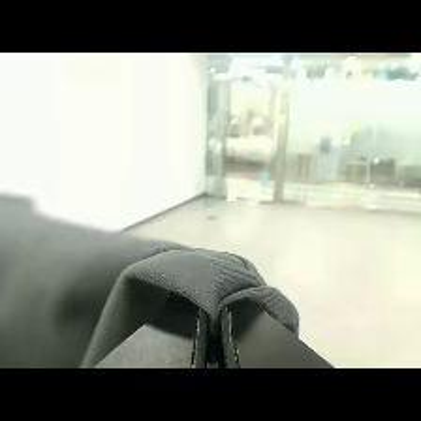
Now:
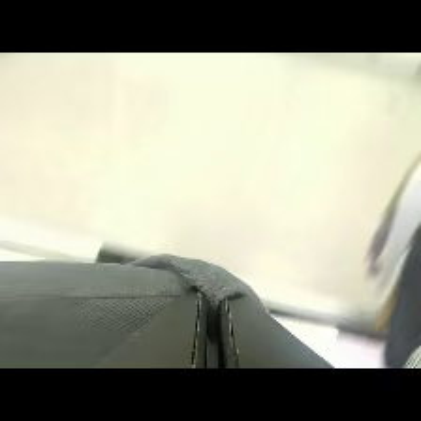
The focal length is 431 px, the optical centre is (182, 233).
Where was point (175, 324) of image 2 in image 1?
on the gripper
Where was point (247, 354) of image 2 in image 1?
on the gripper
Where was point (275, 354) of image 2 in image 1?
on the gripper
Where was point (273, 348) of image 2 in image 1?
on the gripper
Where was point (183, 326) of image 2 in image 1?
on the gripper
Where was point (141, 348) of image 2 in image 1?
on the gripper
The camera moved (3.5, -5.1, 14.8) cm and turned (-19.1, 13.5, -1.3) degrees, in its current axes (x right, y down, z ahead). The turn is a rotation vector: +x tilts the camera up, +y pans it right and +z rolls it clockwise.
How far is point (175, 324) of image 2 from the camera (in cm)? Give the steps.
Match in image 1: it moves with the camera, so can't triangulate
Depth ≈ 12.5 cm
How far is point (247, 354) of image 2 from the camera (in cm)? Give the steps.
Match in image 1: it moves with the camera, so can't triangulate
Depth ≈ 11.4 cm
